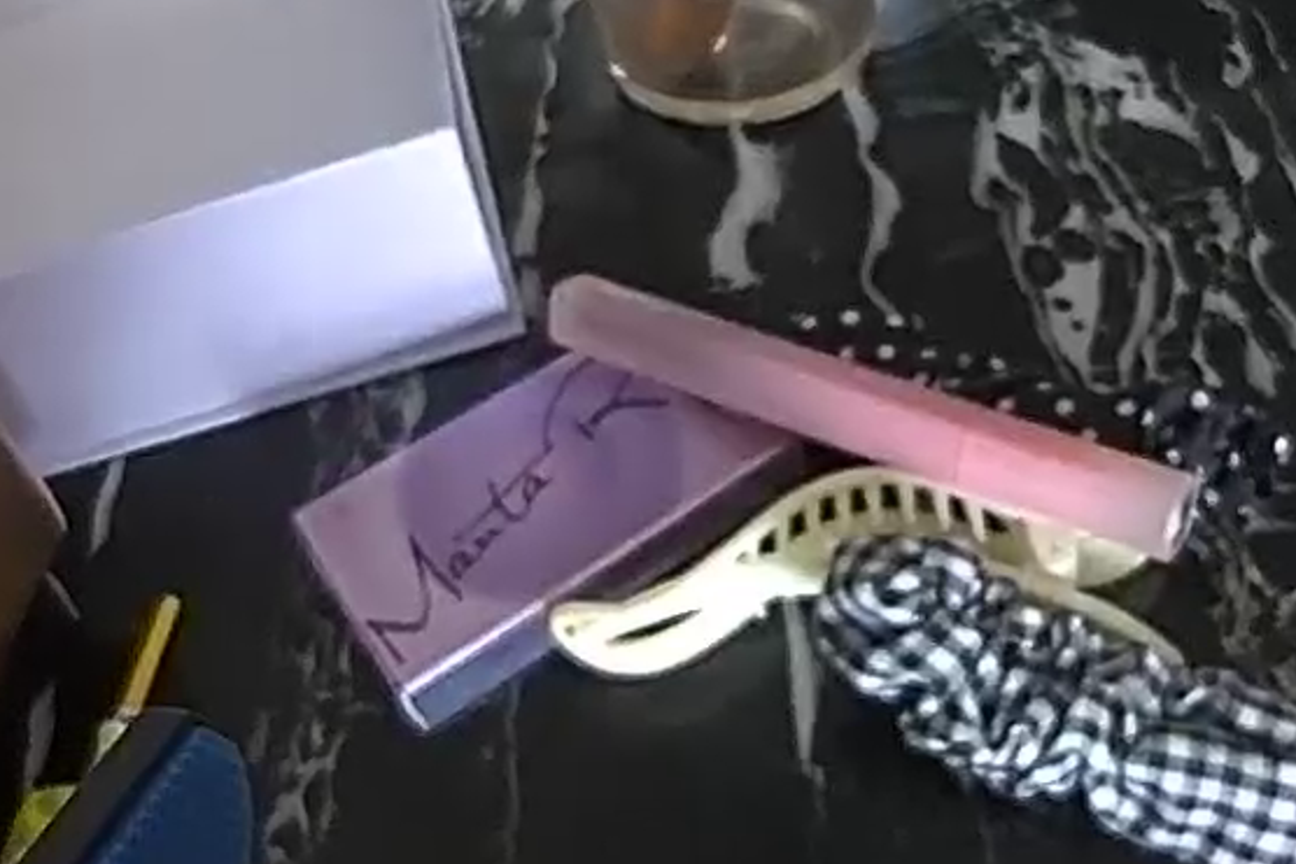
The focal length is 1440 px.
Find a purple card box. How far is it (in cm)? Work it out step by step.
Location: (451, 555)
Endpoints: (356, 628), (706, 406)
Apparent span = √((706 - 356)² + (628 - 406)²) = 414 px
Physical span ≈ 8.0 cm
Depth = focal length × physical span / apparent span = 1440 × 8.0 / 414 = 27.8 cm
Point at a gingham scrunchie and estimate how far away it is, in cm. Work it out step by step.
Location: (1008, 690)
Endpoints: (1053, 799), (1126, 643)
Apparent span = √((1126 - 1053)² + (799 - 643)²) = 172 px
Physical span ≈ 2.8 cm
Depth = focal length × physical span / apparent span = 1440 × 2.8 / 172 = 23.4 cm
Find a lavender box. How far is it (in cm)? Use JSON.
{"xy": [87, 145], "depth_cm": 38.0}
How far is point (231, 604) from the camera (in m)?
0.270
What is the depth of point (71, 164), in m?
0.373
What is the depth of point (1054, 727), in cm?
21.7
